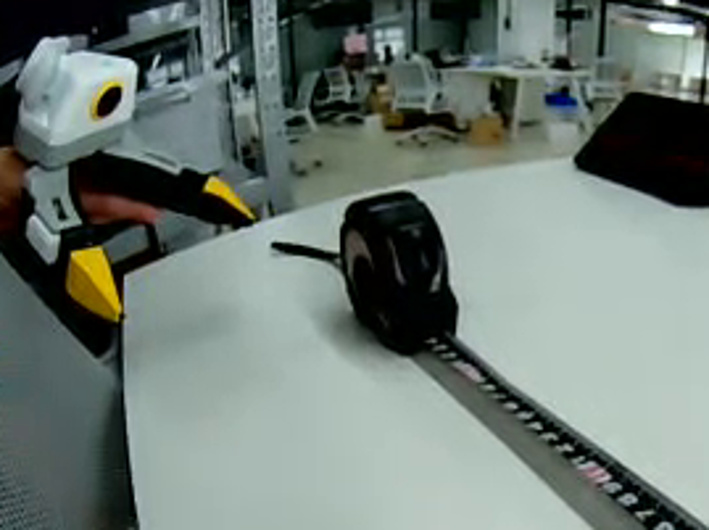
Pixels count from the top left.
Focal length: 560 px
| the point at [641, 43] camera distance (feet) | 17.0 |
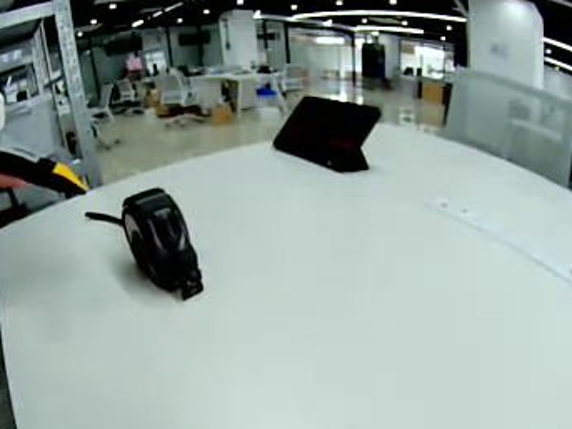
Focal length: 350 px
| the point at [37, 297] camera distance (feet) | 1.0 |
